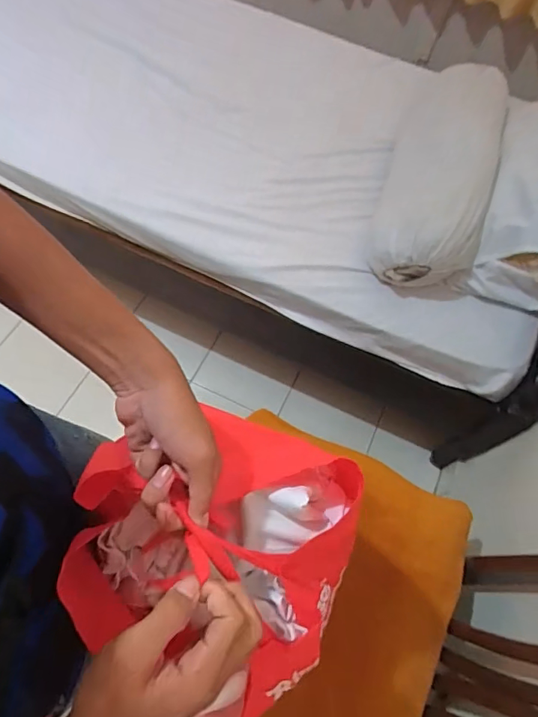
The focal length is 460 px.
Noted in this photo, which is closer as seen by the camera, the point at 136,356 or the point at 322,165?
the point at 136,356

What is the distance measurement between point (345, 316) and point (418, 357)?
0.192m

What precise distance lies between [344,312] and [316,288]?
84 millimetres

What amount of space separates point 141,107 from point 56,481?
1.279 meters

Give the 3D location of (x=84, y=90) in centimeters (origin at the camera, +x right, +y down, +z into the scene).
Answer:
(-54.7, -79.4, 136.4)

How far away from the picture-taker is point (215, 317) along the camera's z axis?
1273mm

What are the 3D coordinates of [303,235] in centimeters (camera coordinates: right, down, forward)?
(8.3, -29.5, 110.8)

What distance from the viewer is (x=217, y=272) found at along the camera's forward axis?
1.110m

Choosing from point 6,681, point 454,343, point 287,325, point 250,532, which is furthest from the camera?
point 287,325

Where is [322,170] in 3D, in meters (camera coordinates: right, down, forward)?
(0.145, -0.508, 1.243)

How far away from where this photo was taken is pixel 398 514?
0.812 m

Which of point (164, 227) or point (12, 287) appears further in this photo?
point (164, 227)

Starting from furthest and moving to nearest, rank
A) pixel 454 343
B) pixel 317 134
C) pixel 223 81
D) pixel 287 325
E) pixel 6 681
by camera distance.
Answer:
pixel 223 81 → pixel 317 134 → pixel 287 325 → pixel 454 343 → pixel 6 681

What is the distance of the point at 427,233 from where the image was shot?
3.094 ft

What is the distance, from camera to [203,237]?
3.597ft

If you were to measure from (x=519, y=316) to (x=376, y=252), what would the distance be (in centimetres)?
35.1

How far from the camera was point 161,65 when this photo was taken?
1.374m

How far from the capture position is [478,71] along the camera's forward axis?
1274 millimetres

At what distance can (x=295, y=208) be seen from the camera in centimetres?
117.1

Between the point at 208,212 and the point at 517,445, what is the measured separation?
1.040 m

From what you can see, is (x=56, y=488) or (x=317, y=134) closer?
(x=56, y=488)

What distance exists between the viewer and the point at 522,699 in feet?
1.937

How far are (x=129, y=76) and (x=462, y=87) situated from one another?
3.119 feet
